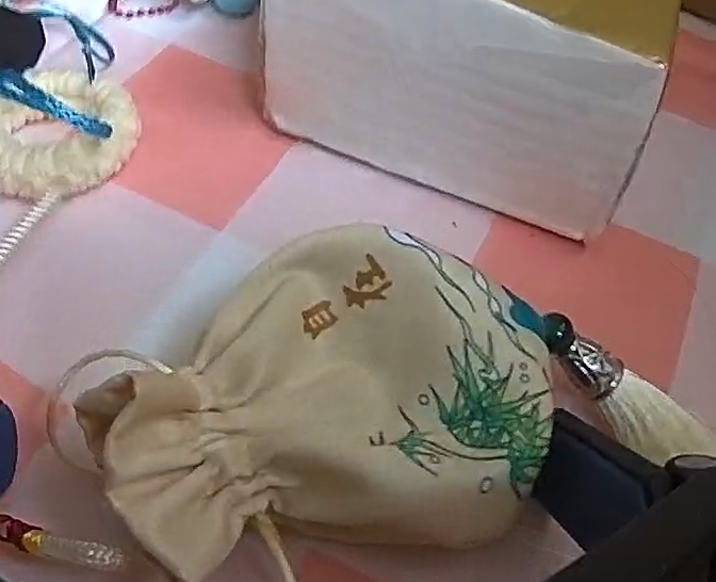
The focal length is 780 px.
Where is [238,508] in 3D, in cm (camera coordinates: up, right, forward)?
(-3.3, -1.8, 11.8)

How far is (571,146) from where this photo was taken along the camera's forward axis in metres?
0.174

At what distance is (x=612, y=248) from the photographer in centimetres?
19.7

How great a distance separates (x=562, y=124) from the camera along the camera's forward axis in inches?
6.72

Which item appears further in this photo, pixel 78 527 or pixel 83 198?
pixel 83 198

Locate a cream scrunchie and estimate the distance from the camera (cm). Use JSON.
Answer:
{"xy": [50, 136], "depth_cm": 18.6}

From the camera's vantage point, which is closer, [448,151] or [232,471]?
[232,471]

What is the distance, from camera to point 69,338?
165 mm

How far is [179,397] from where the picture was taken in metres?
0.117

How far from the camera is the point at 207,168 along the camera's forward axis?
0.200 m

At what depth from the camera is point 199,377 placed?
0.121 m

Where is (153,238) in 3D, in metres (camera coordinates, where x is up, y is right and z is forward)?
(0.012, -0.049, 0.185)

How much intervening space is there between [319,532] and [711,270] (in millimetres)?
126

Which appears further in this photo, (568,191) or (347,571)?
(568,191)

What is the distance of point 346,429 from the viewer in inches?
4.68

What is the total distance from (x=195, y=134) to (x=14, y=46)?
56mm

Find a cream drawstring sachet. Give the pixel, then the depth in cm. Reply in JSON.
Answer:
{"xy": [355, 403], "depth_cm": 12.2}

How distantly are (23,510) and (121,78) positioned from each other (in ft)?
0.434

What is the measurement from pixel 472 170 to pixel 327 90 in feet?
0.133
